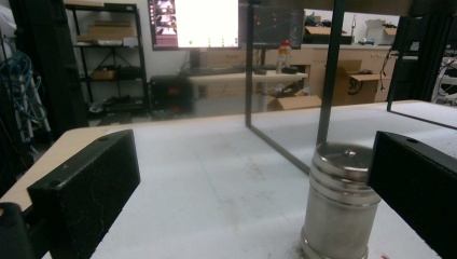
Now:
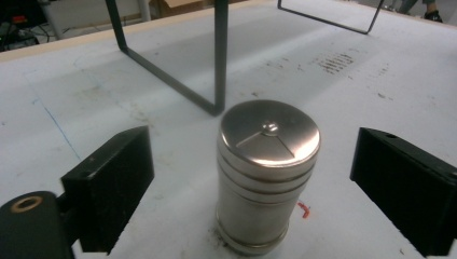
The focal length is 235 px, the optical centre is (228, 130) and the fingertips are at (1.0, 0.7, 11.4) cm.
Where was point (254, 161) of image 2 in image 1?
[336, 165]
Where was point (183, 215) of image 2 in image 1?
[274, 231]
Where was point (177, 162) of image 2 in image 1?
[276, 198]
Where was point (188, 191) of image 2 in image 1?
[280, 218]
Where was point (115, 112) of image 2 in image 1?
[236, 161]
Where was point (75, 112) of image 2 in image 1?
[211, 156]
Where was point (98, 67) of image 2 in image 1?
[229, 133]
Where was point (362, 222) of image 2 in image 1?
out of view
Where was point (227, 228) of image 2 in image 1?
[311, 239]
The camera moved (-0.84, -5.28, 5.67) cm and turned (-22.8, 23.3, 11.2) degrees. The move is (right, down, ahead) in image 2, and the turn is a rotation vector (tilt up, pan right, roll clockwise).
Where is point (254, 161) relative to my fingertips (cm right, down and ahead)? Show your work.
Same point in image 1: (336, 165)
Lens distortion: small
Without the rotation = (336, 165) rotated by (22.8, -23.3, -11.2) degrees = (230, 59)
Shift in y = 59 - 161 = -102 px
Pixels from centre = 59 - 130 = -71 px
Depth = (focal length × move down - pixels from centre × move ahead) / shift = (235 × (-5.28) - (-71) × 5.67) / (-102) = (-1240.8 - (-402.57)) / (-102) = -838.23 / (-102) = 8.2 cm
Right of the camera = (x - centre x) × depth / focal length = (254 - 228) × 8.2 / 235 = 0.9 cm
Down from the camera = (y - centre y) × depth / focal length = (161 - 130) × 8.2 / 235 = 1.1 cm
From the fingertips = (right, down, depth) - fingertips = (0.9, 1.1, 8.2) - (1.0, 0.7, 11.4) = (-0.1, 0.4, -3.2) cm
If I closed now, would that point be between the fingertips? maybe
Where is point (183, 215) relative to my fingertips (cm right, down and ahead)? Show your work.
Same point in image 1: (274, 231)
Lens distortion: small
Without the rotation = (274, 231) rotated by (22.8, -23.3, -11.2) degrees = (185, 130)
Shift in y = 130 - 215 = -85 px
Pixels from centre = 130 - 130 = 0 px
Depth = (focal length × move down - pixels from centre × move ahead) / shift = (235 × (-5.28) - 0 × 5.67) / (-85) = (-1240.8 - 0) / (-85) = -1240.8 / (-85) = 14.6 cm
Right of the camera = (x - centre x) × depth / focal length = (183 - 228) × 14.6 / 235 = -2.8 cm
Down from the camera = (y - centre y) × depth / focal length = (215 - 130) × 14.6 / 235 = 5.3 cm
From the fingertips = (right, down, depth) - fingertips = (-2.8, 5.3, 14.6) - (1.0, 0.7, 11.4) = (-3.8, 4.6, 3.2) cm
If I closed now, would that point be between the fingertips? no
